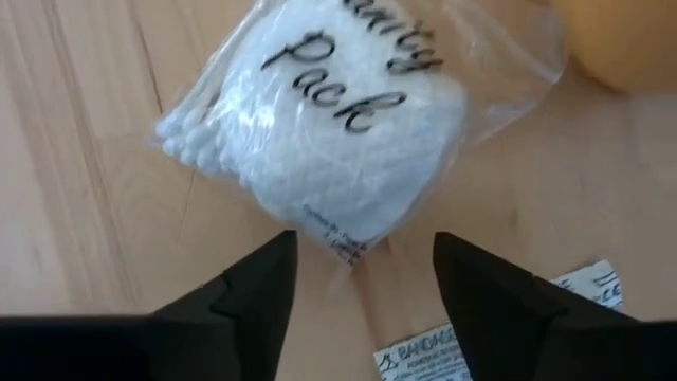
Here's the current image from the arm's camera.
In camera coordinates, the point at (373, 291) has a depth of 13 cm.
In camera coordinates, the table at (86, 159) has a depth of 12 cm.
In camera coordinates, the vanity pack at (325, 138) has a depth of 9 cm.
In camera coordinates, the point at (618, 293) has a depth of 12 cm.
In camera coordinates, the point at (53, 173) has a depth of 12 cm.
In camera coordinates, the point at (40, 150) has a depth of 12 cm.
